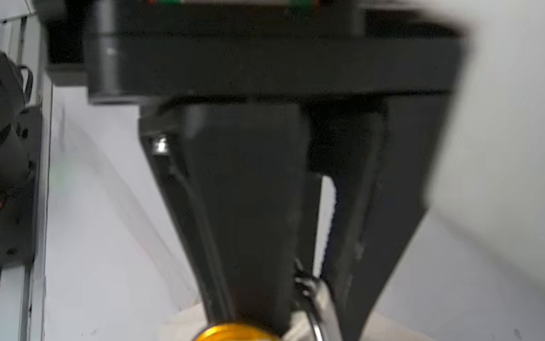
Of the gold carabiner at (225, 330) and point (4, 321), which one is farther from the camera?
Point (4, 321) is further.
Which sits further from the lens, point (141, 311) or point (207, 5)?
Looks like point (141, 311).
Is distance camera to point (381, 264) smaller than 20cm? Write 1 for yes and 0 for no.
1
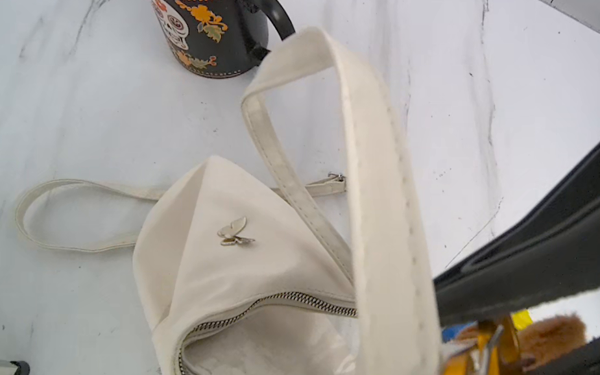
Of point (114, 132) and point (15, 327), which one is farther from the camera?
Point (114, 132) is further.
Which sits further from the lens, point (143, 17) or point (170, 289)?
Looks like point (143, 17).
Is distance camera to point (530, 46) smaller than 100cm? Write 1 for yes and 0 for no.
1
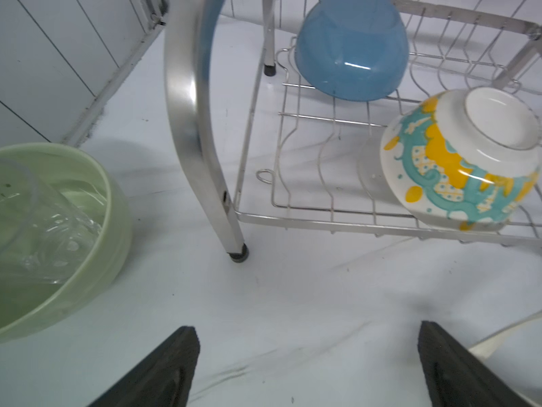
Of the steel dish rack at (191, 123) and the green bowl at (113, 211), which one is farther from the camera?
The green bowl is further.
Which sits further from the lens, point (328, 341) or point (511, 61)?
Looks like point (511, 61).
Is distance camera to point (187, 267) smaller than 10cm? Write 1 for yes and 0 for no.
0
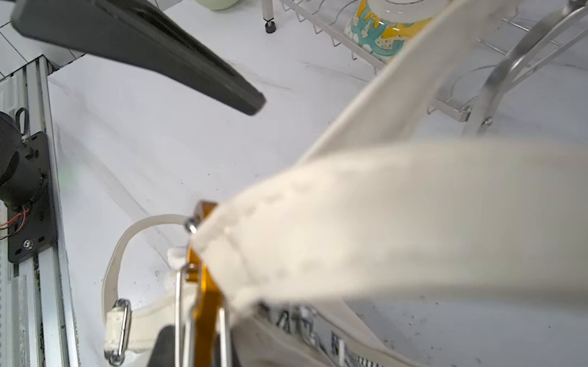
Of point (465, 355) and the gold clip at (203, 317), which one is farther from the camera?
Point (465, 355) is further.
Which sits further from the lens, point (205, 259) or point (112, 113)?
Looks like point (112, 113).
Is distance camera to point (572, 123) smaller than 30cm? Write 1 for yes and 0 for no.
0
